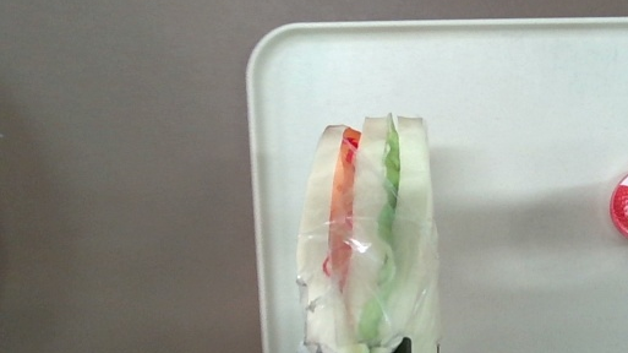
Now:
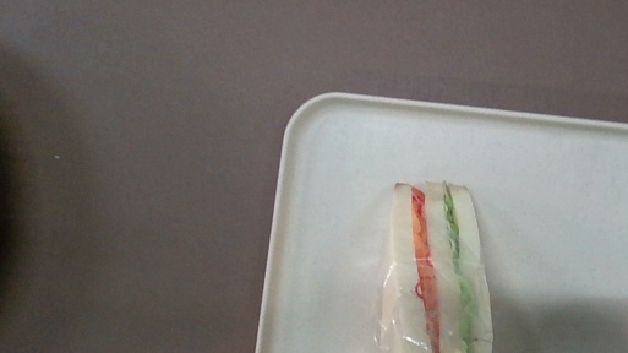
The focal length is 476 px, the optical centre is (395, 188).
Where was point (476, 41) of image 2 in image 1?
out of view
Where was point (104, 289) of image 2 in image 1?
[90, 261]
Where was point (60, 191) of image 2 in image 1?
[14, 171]
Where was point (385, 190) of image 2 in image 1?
[359, 117]
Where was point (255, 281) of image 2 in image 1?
[245, 226]
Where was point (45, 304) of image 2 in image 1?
[30, 287]
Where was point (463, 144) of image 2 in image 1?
[429, 59]
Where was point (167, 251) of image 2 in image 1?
[147, 213]
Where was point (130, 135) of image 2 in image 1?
[78, 99]
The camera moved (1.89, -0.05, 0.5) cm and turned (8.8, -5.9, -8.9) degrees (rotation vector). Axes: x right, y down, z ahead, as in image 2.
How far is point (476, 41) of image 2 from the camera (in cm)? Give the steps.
In image 1: out of view, so can't triangulate
Estimated depth ≈ 30.3 cm
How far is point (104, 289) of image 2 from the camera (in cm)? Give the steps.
In image 1: (90, 261)
Lens distortion: small
With the camera's turn undone = (90, 261) rotated by (-8.8, 5.9, 8.9) degrees = (135, 288)
Shift in x = 135 - 104 = 31 px
Pixels from centre = 135 - 395 = -260 px
Depth = (focal length · move right - pixels from centre · move ahead) / shift = (476 · 1.89 - (-260) · 0.5) / 31 = (899.64 - (-130)) / 31 = 1029.64 / 31 = 33.2 cm
